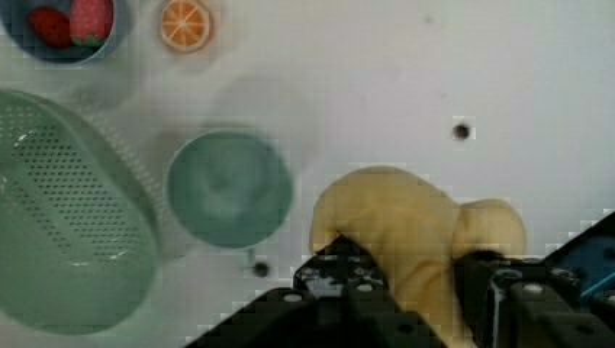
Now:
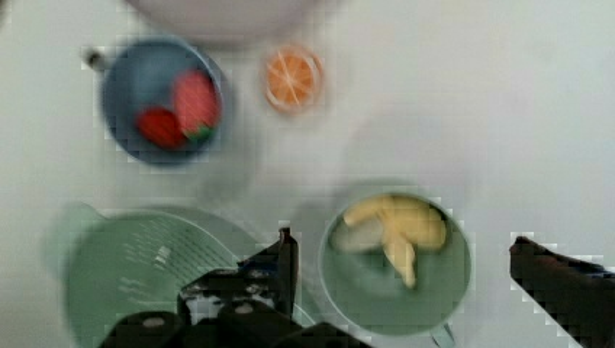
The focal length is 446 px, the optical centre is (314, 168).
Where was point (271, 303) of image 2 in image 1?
on the gripper
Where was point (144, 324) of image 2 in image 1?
on the gripper
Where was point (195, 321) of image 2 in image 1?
on the gripper
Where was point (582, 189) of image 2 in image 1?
out of view
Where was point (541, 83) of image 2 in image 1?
out of view
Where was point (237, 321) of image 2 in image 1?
on the gripper
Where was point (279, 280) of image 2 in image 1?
on the gripper
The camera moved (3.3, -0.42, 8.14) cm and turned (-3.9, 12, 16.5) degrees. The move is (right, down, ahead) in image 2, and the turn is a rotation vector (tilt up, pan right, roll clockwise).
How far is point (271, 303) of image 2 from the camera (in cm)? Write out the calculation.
Match in image 1: it moves with the camera, so can't triangulate
Depth ≈ 10.9 cm
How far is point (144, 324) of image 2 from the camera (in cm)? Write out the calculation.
Match in image 1: it moves with the camera, so can't triangulate
Depth ≈ 9.4 cm
